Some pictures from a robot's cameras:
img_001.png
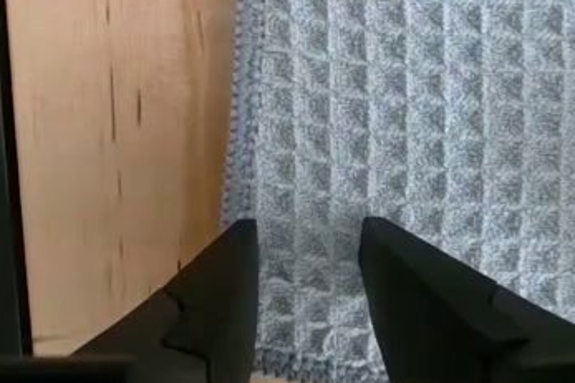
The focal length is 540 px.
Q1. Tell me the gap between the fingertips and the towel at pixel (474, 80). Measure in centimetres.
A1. 4.3 cm.

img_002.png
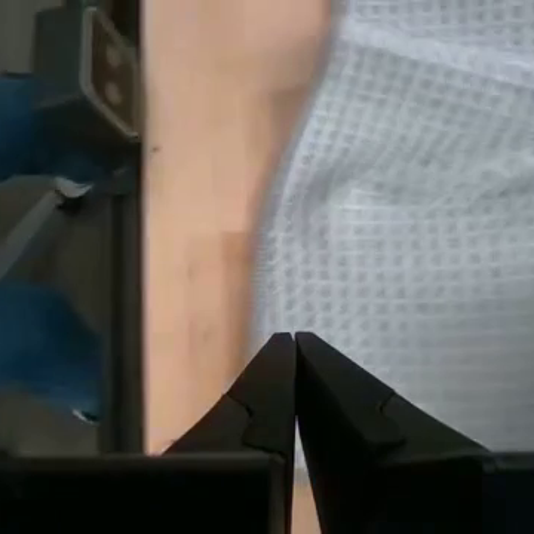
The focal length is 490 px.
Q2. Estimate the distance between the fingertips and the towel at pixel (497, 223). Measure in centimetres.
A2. 12.9 cm.

